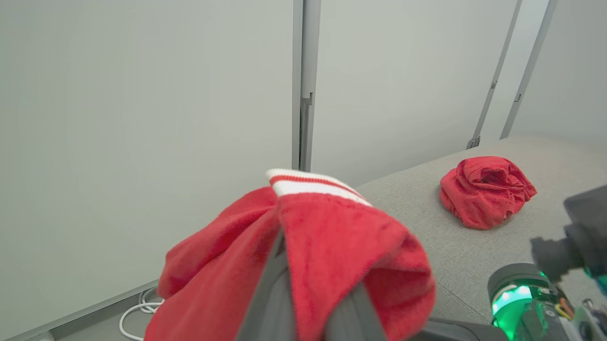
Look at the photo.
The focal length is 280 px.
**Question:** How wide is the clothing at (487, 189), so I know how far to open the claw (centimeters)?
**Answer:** Around 14 centimeters

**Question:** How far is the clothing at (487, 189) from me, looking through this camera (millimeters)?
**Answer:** Around 454 millimeters

